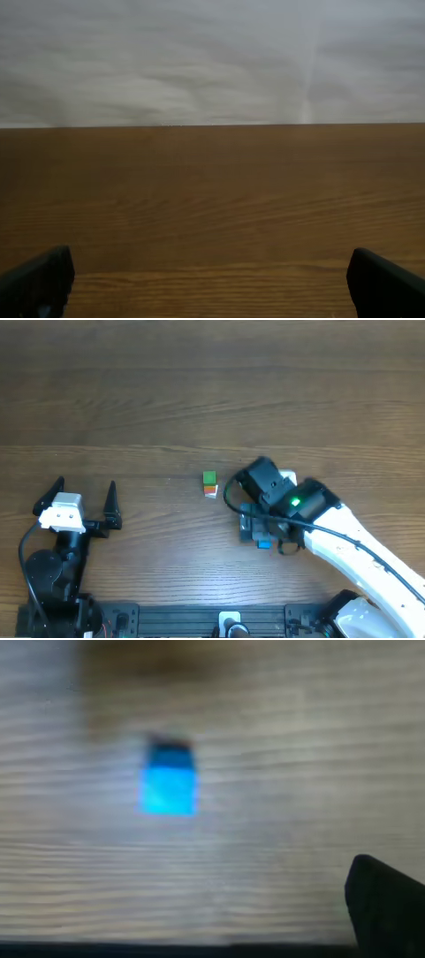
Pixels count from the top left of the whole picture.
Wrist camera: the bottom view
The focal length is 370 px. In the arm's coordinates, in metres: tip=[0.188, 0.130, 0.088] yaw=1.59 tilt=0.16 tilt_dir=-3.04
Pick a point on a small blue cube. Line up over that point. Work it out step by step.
Small blue cube: at (169, 783)
Where the gripper would land: (173, 766)
Gap right in the picture ≈ -0.002 m
Gap up in the picture ≈ -0.008 m
Picture right, in the arm's axes = (cos(yaw), sin(yaw)) = (cos(1.59), sin(1.59)) = (-0.019, 1.000)
Picture up, in the arm's axes = (-sin(yaw), cos(yaw)) = (-1.000, -0.019)
Move = gap right * picture right + gap up * picture up = -0.002 * (-0.019, 1.000) + (-0.008) * (-1.000, -0.019) = (0.008, -0.002) m
Goal = tip + move = (0.188, 0.130) + (0.008, -0.002) = (0.196, 0.128) m
Length of the move = sqrt(0.008^2 + (-0.002)^2) = 0.008 m
Already lined up (within 0.02 m)? 0.008 < 0.02, so yes
